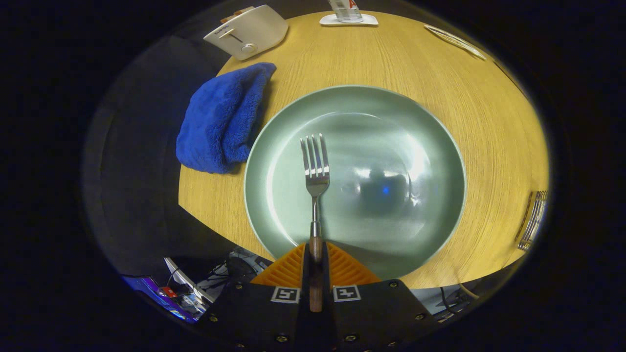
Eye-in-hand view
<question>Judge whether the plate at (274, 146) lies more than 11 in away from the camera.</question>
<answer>nope</answer>
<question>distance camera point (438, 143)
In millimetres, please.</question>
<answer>99</answer>
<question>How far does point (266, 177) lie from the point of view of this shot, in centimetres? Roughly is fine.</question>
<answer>17</answer>
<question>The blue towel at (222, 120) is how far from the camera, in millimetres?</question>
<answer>140</answer>
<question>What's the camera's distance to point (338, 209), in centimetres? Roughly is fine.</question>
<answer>15</answer>
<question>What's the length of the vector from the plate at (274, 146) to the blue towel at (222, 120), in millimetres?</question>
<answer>70</answer>
